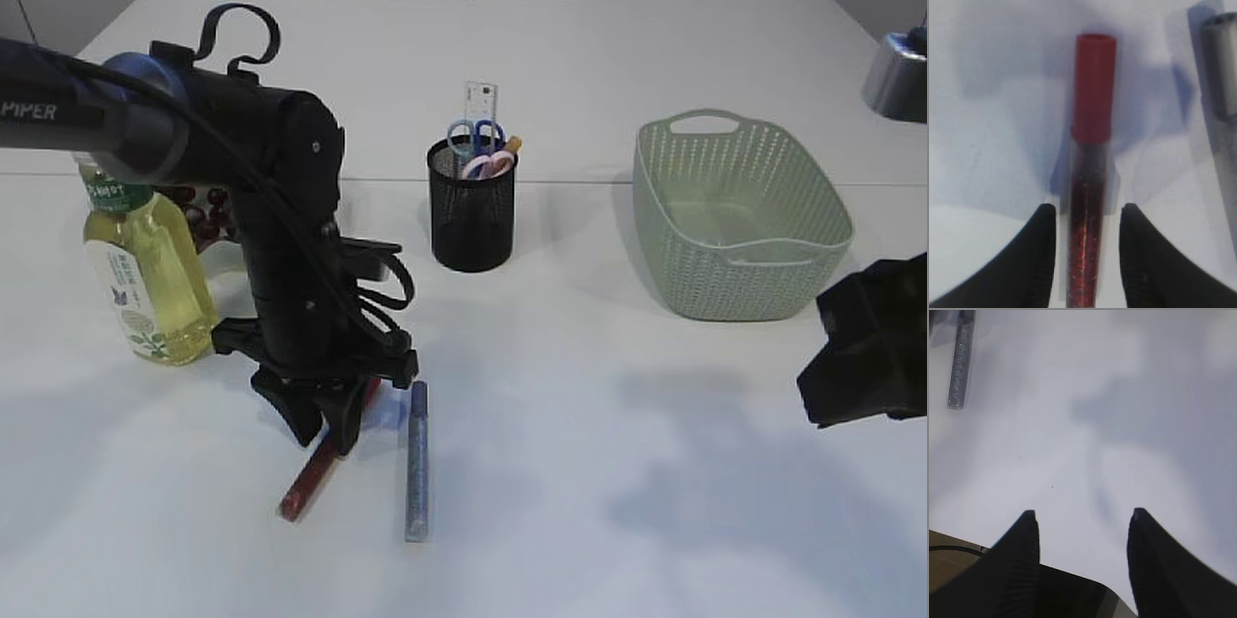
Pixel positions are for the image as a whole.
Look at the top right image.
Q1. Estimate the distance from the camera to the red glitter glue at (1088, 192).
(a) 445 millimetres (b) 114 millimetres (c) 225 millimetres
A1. (b)

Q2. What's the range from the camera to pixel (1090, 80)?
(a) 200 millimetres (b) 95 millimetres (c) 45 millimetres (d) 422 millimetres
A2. (b)

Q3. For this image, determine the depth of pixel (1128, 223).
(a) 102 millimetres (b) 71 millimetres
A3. (a)

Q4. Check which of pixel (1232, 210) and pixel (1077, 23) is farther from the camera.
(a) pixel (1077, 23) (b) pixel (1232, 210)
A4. (b)

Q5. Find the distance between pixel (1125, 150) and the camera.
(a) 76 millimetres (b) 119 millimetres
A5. (b)

